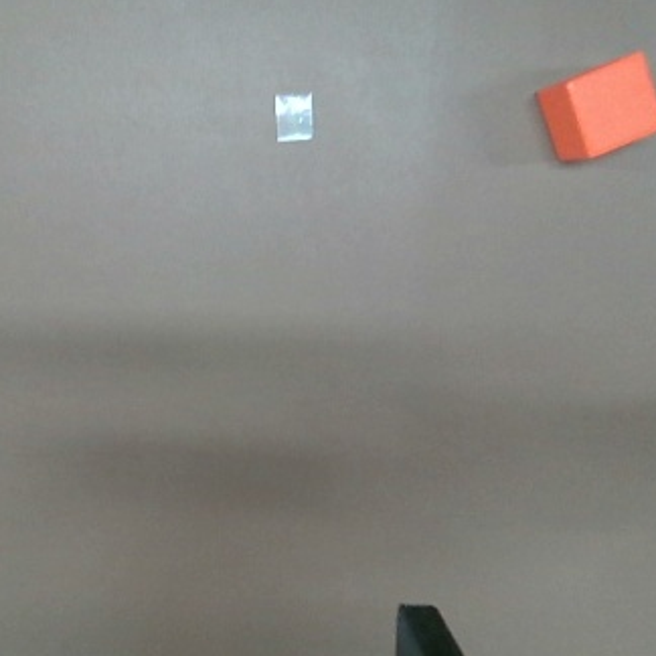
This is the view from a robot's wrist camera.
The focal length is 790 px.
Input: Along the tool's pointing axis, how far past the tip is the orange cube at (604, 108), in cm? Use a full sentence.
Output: Along where the gripper points, the separation between its tips and the orange cube at (604, 108) is 32.3 cm.
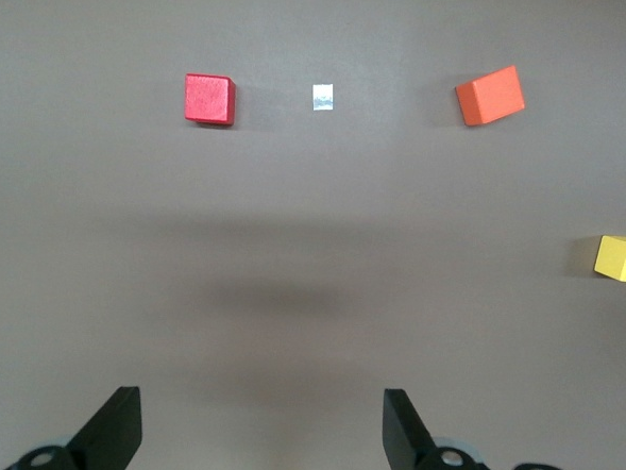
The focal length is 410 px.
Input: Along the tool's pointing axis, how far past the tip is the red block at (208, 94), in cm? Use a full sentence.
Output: Along where the gripper points, the separation between its tips and the red block at (208, 94) is 30.9 cm.
